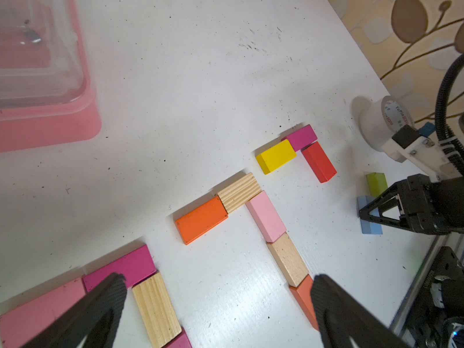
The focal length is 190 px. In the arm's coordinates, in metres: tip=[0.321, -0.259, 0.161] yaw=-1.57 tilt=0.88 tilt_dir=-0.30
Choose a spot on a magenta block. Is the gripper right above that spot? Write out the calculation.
Magenta block: pixel (134, 265)
Where the gripper would land: (177, 265)
Error right in the picture: about -0.045 m
Error up in the picture: about 0.001 m
Picture right, in the arm's axes = (cos(yaw), sin(yaw)) = (cos(-1.57), sin(-1.57)) = (0.001, -1.000)
Picture up, in the arm's axes = (-sin(yaw), cos(yaw)) = (1.000, 0.001)
Move = error right * picture right + error up * picture up = -0.045 * (0.001, -1.000) + 0.001 * (1.000, 0.001) = (0.001, 0.045) m
Target = tip + move = (0.321, -0.259) + (0.001, 0.045) = (0.322, -0.214) m
Distance to move = sqrt(0.001^2 + 0.045^2) = 0.045 m
Lined up (within 0.02 m)? 0.045 >= 0.02, so no
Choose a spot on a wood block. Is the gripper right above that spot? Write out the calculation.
Wood block: pixel (161, 323)
Where the gripper would land: (177, 265)
Error right in the picture: about -0.013 m
Error up in the picture: about -0.048 m
Picture right, in the arm's axes = (cos(yaw), sin(yaw)) = (cos(-1.57), sin(-1.57)) = (0.001, -1.000)
Picture up, in the arm's axes = (-sin(yaw), cos(yaw)) = (1.000, 0.001)
Move = error right * picture right + error up * picture up = -0.013 * (0.001, -1.000) + (-0.048) * (1.000, 0.001) = (-0.048, 0.013) m
Target = tip + move = (0.321, -0.259) + (-0.048, 0.013) = (0.273, -0.246) m
Distance to move = sqrt((-0.048)^2 + 0.013^2) = 0.050 m
Lined up (within 0.02 m)? 0.050 >= 0.02, so no
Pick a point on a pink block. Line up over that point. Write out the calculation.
Pink block: pixel (260, 206)
Where the gripper would land: (177, 265)
Error right in the picture: about 0.101 m
Error up in the picture: about 0.067 m
Picture right, in the arm's axes = (cos(yaw), sin(yaw)) = (cos(-1.57), sin(-1.57)) = (0.001, -1.000)
Picture up, in the arm's axes = (-sin(yaw), cos(yaw)) = (1.000, 0.001)
Move = error right * picture right + error up * picture up = 0.101 * (0.001, -1.000) + 0.067 * (1.000, 0.001) = (0.067, -0.101) m
Target = tip + move = (0.321, -0.259) + (0.067, -0.101) = (0.388, -0.360) m
Distance to move = sqrt(0.067^2 + (-0.101)^2) = 0.121 m
Lined up before the move (within 0.02 m)? 0.121 >= 0.02, so no
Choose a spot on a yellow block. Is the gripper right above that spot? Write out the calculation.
Yellow block: pixel (273, 157)
Where the gripper would land: (177, 265)
Error right in the picture: about 0.128 m
Error up in the picture: about 0.136 m
Picture right, in the arm's axes = (cos(yaw), sin(yaw)) = (cos(-1.57), sin(-1.57)) = (0.001, -1.000)
Picture up, in the arm's axes = (-sin(yaw), cos(yaw)) = (1.000, 0.001)
Move = error right * picture right + error up * picture up = 0.128 * (0.001, -1.000) + 0.136 * (1.000, 0.001) = (0.136, -0.128) m
Target = tip + move = (0.321, -0.259) + (0.136, -0.128) = (0.457, -0.387) m
Distance to move = sqrt(0.136^2 + (-0.128)^2) = 0.187 m
Lined up (within 0.02 m)? 0.187 >= 0.02, so no
